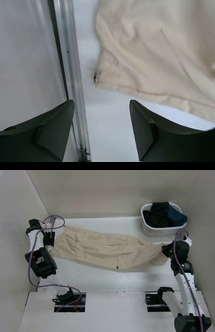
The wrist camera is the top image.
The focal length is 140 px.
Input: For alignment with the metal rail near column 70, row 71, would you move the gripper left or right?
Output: Left.
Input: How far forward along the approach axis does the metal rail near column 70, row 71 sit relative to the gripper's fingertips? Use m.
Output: 0.12 m.
